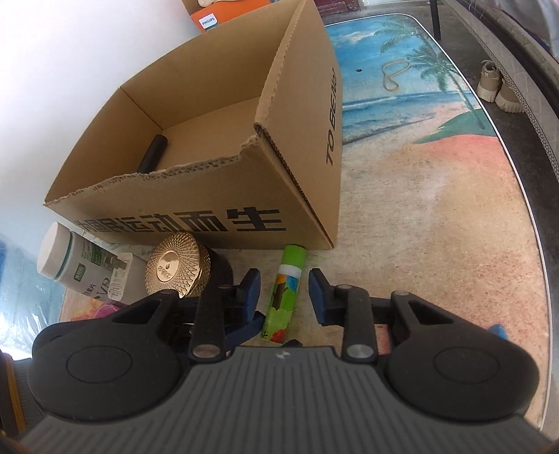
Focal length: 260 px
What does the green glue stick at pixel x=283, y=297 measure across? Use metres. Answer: roughly 0.016 metres
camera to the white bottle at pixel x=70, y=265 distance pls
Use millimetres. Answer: roughly 167 millimetres
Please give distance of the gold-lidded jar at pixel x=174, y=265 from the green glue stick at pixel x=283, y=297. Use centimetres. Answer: roughly 7.7 centimetres
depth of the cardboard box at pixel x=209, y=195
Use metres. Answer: roughly 0.124 metres
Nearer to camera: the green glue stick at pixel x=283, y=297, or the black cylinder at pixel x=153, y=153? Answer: the green glue stick
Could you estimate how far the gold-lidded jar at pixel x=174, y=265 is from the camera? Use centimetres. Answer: roughly 16.7 centimetres
